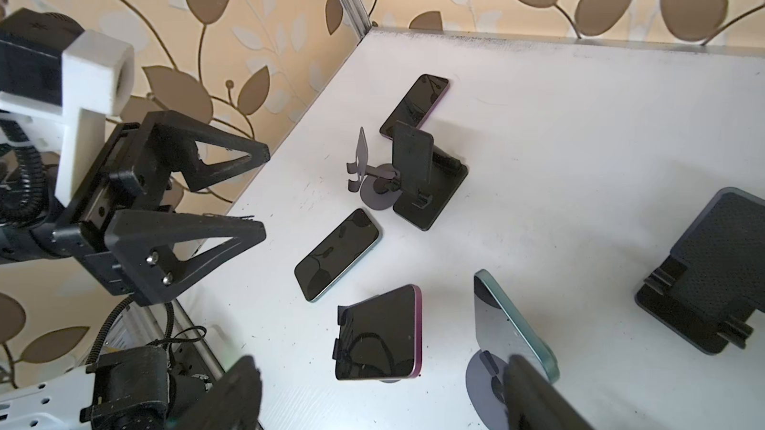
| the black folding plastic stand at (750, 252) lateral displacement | 11.0 in to the right |
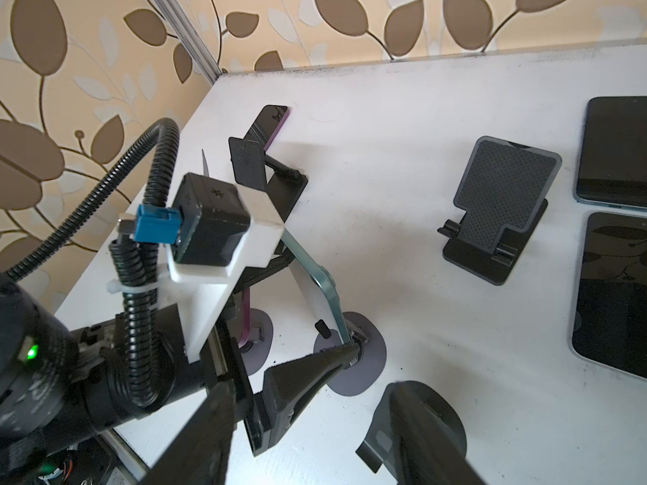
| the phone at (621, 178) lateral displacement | 13.4 in to the right |
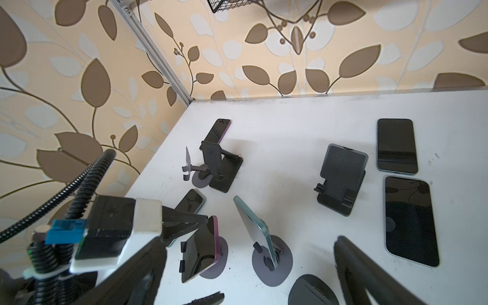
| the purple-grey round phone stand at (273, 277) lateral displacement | 2.0 in to the right |
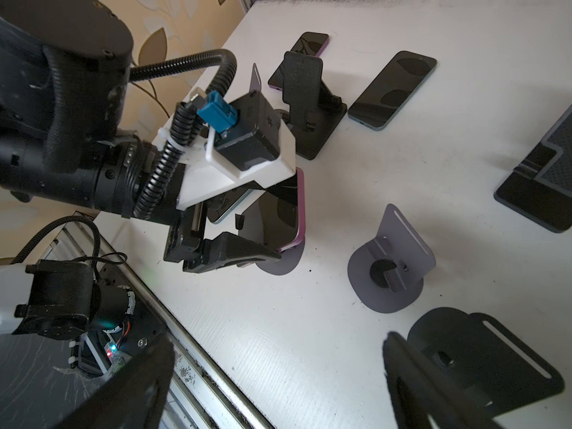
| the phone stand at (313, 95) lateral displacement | 2.1 in to the right |
